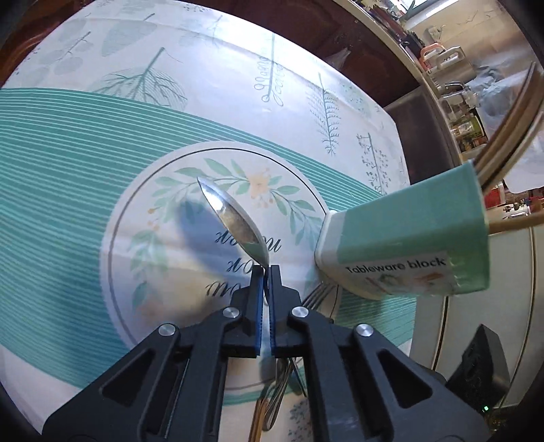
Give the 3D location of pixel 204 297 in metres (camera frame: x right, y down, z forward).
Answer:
(-0.037, 0.046, 0.109)

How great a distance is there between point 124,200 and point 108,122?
0.054 meters

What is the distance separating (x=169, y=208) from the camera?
0.352ft

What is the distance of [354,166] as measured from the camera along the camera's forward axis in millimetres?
205

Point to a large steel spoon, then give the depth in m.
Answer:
[231, 218], 0.109 m

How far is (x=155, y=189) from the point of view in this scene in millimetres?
104

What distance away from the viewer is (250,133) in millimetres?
144

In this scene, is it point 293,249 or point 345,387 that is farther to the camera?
point 293,249

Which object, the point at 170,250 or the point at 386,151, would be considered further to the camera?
the point at 386,151

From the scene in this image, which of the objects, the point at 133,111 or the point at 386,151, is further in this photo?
the point at 386,151

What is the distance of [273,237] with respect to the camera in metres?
0.141

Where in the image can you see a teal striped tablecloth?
(68,170)

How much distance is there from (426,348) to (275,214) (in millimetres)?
734

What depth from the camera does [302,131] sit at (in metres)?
0.172

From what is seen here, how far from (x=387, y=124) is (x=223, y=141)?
0.962ft

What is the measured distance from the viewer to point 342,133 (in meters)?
0.206

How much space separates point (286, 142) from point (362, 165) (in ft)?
0.344

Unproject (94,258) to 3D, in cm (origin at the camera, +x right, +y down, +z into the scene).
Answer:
(-9.1, 2.2, 7.9)

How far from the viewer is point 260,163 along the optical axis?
14.5cm
